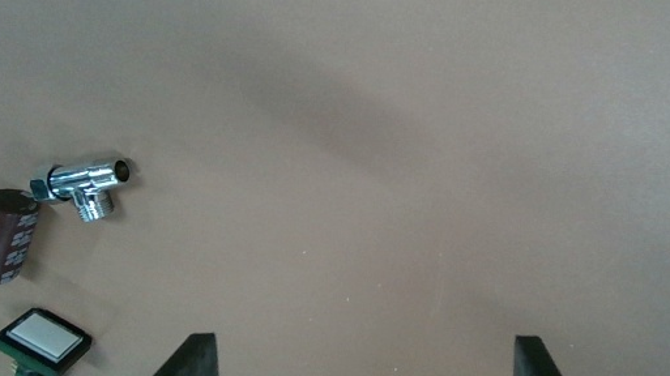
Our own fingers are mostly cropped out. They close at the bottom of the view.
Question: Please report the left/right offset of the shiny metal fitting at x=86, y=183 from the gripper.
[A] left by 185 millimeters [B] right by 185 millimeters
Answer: [A] left by 185 millimeters

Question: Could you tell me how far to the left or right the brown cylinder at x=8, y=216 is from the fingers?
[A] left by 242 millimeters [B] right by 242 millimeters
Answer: [A] left by 242 millimeters

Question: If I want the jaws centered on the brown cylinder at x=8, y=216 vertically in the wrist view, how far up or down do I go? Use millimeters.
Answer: up by 20 millimeters

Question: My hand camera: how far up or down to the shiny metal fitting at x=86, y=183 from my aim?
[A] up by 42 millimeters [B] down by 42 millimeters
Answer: [A] up by 42 millimeters

